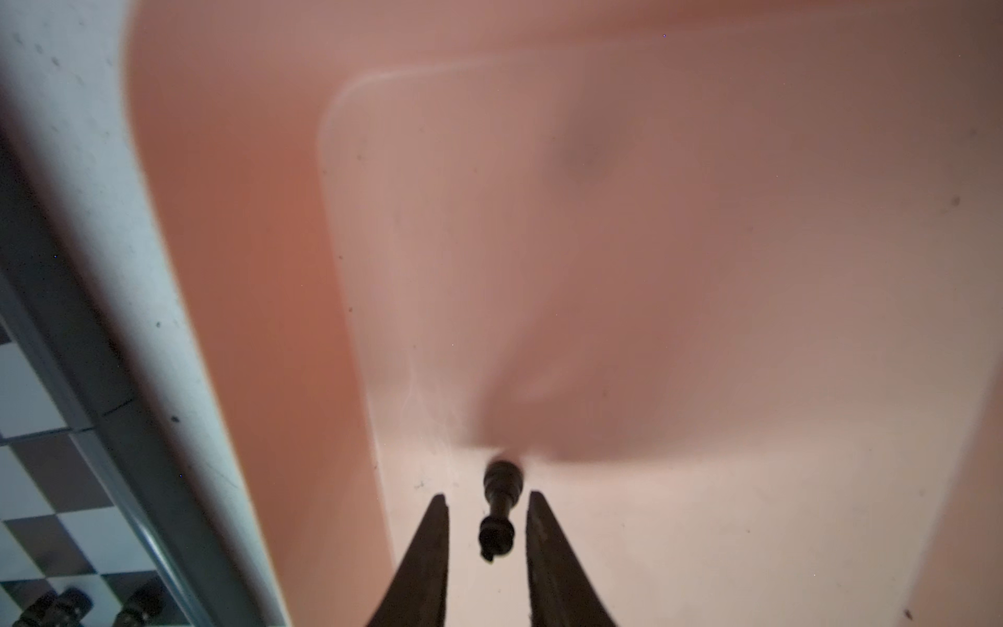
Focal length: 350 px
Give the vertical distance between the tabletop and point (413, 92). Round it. Point (413, 92) is 0 in above the tabletop.
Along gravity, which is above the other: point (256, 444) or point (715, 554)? The one that's higher is point (256, 444).
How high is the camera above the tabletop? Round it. The lens's height over the tabletop is 4 in.
